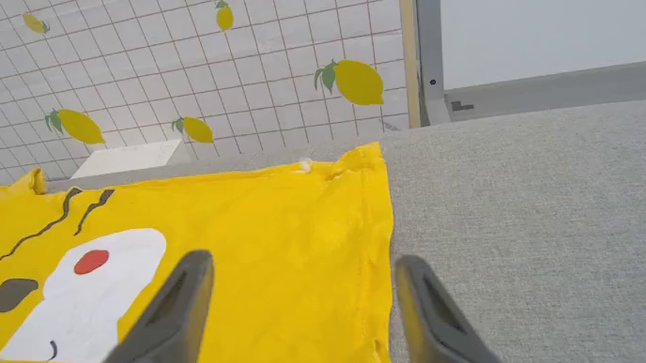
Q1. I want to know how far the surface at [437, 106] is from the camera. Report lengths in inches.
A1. Depth: 37.6 in.

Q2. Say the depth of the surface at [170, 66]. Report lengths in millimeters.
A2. About 867 mm.

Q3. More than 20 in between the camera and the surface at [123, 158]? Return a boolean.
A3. True

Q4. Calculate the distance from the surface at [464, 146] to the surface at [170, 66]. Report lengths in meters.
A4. I get 0.677 m.

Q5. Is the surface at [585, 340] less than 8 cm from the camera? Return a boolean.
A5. False

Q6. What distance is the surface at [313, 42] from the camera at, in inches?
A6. Maybe 32.2 in.

